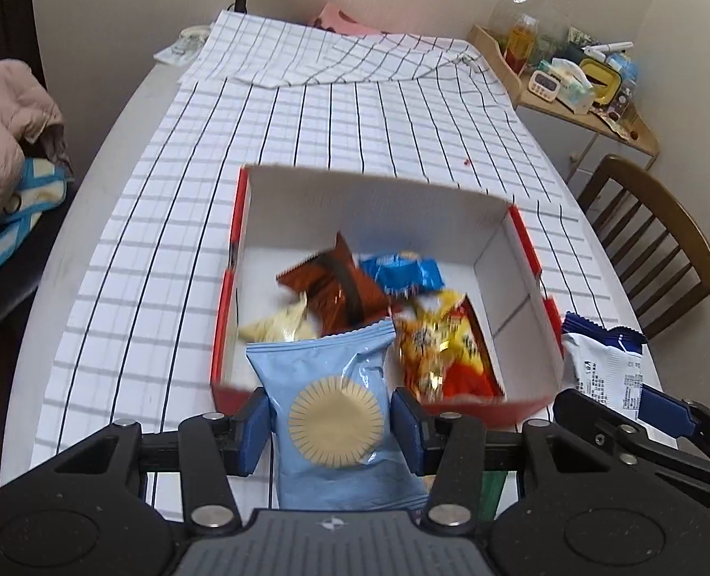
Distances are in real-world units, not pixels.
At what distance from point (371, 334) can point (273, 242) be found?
28.6 cm

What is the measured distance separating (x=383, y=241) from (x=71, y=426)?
35.9 cm

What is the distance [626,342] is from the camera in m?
0.185

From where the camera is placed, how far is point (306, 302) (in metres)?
0.359

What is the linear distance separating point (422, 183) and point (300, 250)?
0.148 metres

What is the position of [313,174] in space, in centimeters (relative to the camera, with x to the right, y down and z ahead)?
(-3.7, -10.3, 35.9)

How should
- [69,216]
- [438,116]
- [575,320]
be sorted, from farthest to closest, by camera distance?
[438,116]
[69,216]
[575,320]

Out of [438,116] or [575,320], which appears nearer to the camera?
[575,320]

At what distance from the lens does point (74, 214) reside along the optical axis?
39.9 centimetres

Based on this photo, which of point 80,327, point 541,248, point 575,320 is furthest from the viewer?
point 541,248

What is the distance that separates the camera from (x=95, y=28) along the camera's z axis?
2.519ft

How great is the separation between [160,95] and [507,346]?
2.129ft

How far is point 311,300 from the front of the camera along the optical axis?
0.368 metres

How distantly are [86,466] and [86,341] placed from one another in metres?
0.310

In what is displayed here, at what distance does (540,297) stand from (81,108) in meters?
1.310

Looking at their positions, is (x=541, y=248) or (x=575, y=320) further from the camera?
(x=541, y=248)

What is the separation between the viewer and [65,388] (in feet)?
0.940

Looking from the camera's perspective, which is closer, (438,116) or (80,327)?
(80,327)

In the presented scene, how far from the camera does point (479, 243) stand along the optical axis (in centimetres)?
44.9

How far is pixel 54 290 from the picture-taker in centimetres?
33.7

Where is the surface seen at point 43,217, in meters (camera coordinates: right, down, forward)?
(-0.718, -0.172, 0.727)

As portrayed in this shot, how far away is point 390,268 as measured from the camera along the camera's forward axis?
15.57 inches

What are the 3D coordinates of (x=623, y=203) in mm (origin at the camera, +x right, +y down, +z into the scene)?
(724, -231, 901)
